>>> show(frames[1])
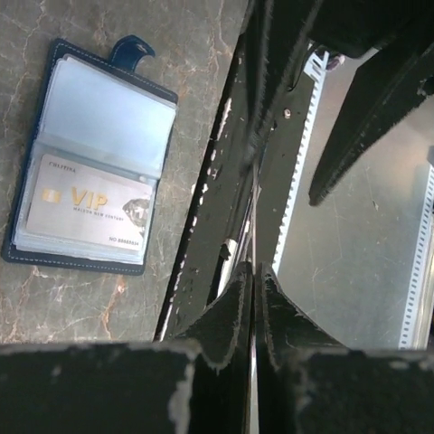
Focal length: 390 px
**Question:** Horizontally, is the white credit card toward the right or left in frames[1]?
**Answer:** left

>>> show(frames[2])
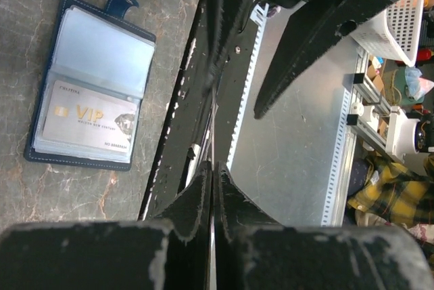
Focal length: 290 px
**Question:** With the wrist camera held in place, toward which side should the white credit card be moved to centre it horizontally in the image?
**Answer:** right

